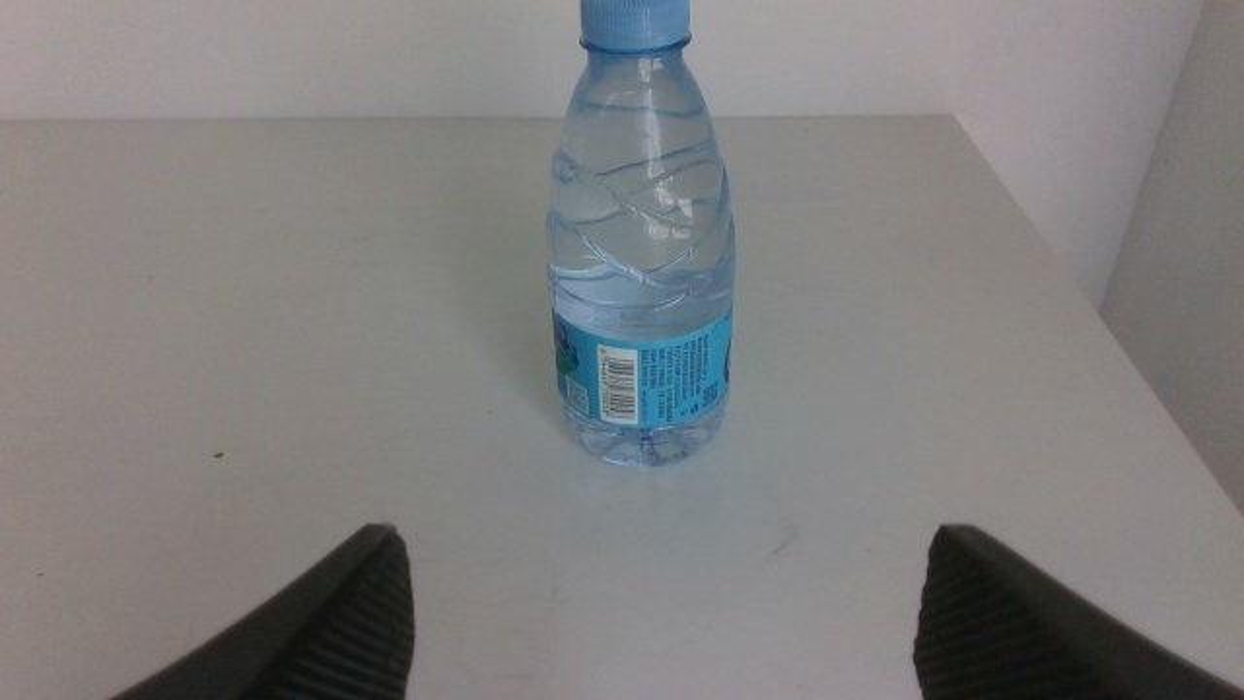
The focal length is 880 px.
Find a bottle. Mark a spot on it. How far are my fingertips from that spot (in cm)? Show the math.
Where the fingertips would meet: at (662, 591), depth: about 11.9 cm
Bottle: at (642, 224), depth: about 26.7 cm
Ahead = object depth - fingertip depth = 26.7 - 11.9 = 14.8 cm
Right of the fingertips: about 0.3 cm
Down from the fingertips: about -7.2 cm
Straight-line distance = sqrt(ahead^2 + right^2 + down^2) = sqrt(14.8^2 + 0.3^2 + (-7.2)^2) = 16.5 cm
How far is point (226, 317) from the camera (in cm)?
41.7
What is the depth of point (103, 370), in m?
0.383
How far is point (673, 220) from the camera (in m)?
0.269
